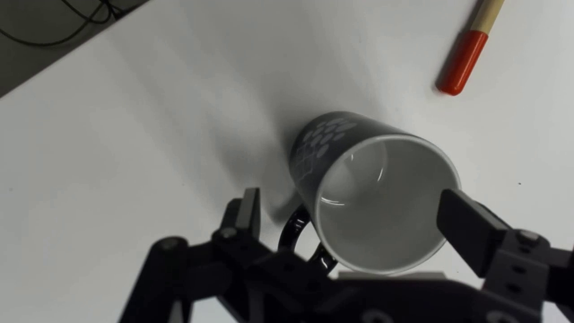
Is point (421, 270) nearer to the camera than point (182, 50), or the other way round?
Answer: point (182, 50)
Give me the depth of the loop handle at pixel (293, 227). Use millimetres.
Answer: about 274 mm
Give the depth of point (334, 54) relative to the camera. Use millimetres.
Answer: about 260 mm
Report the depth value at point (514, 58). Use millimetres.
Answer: about 274 mm
